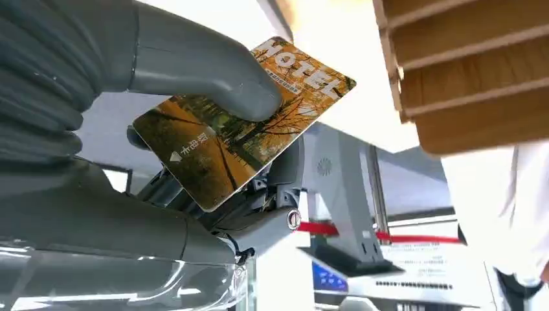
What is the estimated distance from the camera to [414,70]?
0.509ft

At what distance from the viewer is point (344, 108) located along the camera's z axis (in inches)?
15.74

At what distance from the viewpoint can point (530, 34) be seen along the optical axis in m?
0.114

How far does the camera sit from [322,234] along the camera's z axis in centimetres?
138.0

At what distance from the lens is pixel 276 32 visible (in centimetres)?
21.8
